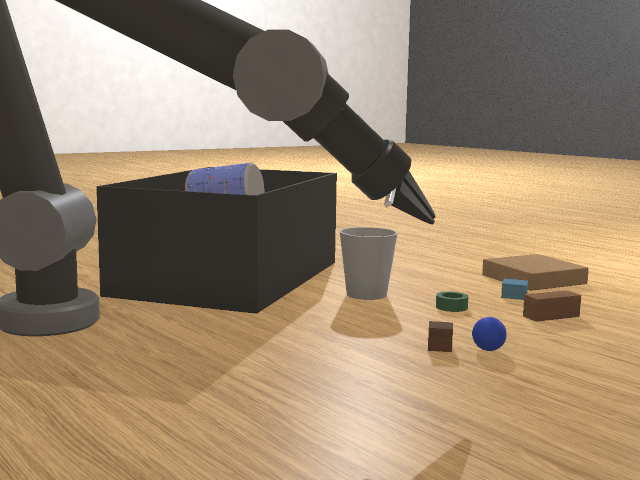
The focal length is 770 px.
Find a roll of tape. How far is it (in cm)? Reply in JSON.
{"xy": [452, 301], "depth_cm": 113.4}
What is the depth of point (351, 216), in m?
2.046
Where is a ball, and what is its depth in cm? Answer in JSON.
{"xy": [489, 333], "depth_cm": 93.9}
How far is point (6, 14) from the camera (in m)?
0.977
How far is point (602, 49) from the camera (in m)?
4.376
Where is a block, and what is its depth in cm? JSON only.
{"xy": [514, 289], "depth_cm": 121.3}
